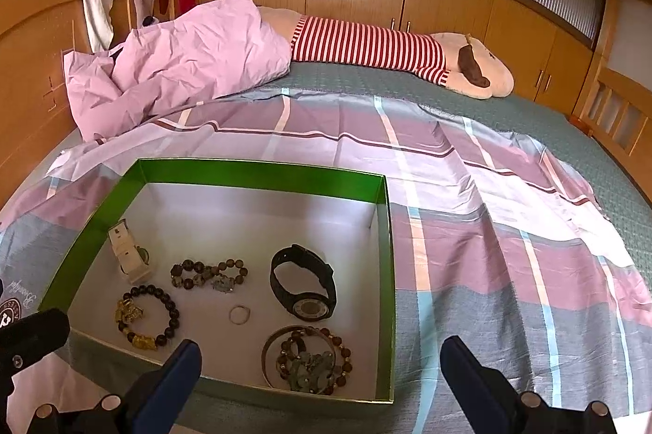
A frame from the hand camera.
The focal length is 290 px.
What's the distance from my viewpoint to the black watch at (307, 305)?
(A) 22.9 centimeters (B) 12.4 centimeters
(A)
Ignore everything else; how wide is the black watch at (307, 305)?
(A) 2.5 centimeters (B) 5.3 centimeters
(B)
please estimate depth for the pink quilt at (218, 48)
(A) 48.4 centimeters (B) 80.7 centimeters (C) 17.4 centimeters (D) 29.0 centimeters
(A)
